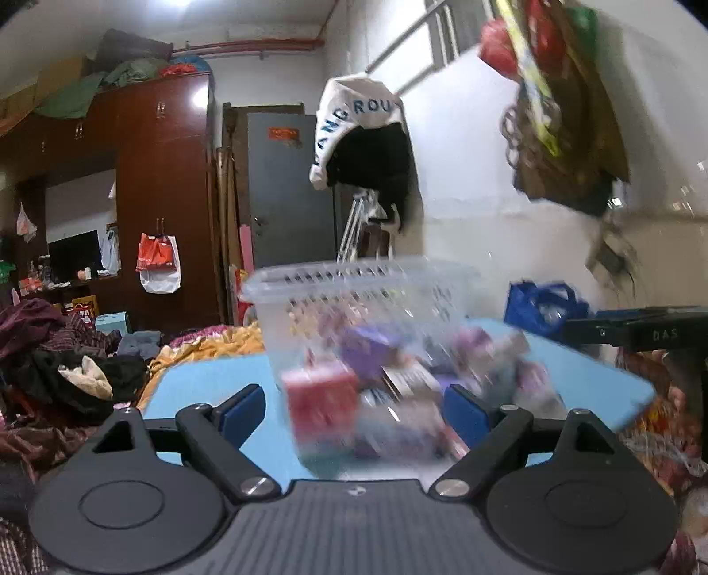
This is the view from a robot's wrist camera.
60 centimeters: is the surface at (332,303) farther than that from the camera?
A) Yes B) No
B
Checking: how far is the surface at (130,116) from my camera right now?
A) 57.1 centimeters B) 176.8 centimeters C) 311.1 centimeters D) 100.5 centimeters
B
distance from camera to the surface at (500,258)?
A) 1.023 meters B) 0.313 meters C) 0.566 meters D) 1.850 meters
A
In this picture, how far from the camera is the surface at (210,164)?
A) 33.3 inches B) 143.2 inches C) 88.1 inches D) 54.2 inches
C
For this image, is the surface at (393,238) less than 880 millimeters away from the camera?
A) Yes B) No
B
